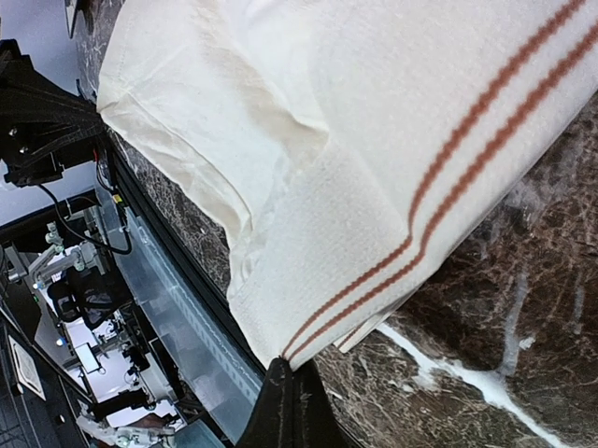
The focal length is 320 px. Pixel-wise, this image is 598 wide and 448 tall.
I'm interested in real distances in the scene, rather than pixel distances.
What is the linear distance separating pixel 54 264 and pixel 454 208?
1463mm

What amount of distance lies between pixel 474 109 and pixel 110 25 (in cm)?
32.2

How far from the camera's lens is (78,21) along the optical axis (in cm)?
36.8

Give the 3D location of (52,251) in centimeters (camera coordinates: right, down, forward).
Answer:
(-96.0, 11.1, 104.6)

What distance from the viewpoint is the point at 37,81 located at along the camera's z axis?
141 millimetres

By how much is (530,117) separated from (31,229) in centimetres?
87.8

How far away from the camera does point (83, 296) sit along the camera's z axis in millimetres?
1933

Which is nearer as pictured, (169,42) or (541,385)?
(541,385)

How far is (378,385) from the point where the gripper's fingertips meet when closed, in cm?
5.2

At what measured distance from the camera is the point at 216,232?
0.191m

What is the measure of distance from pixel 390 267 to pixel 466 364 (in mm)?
44

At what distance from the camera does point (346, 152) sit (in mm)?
85

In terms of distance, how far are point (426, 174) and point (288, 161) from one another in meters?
0.047

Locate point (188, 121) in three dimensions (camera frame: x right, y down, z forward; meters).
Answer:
(-0.050, -0.050, 0.146)

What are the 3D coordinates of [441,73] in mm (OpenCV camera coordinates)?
(34, -34, 61)

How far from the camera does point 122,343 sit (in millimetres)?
2816

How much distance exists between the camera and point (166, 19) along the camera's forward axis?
0.433 feet

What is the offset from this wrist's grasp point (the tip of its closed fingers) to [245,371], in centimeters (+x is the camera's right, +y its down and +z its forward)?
(-3.8, 6.9, 15.0)

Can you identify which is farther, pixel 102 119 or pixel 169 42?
pixel 102 119

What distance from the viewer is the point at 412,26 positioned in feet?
0.197

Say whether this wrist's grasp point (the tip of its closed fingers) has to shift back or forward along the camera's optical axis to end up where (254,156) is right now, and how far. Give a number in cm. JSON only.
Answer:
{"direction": "forward", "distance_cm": 2.4}

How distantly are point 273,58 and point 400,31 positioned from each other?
0.044 meters

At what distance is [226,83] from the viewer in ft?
0.380

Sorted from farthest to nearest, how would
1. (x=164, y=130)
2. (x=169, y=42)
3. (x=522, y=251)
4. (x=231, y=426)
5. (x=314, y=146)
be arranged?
(x=231, y=426) > (x=164, y=130) > (x=169, y=42) > (x=314, y=146) > (x=522, y=251)

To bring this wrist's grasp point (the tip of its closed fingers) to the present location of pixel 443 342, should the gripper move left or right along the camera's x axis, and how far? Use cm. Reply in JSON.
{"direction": "right", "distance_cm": 4.9}

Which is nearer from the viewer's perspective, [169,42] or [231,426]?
[169,42]

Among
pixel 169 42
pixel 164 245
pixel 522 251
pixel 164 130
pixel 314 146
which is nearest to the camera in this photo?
pixel 522 251
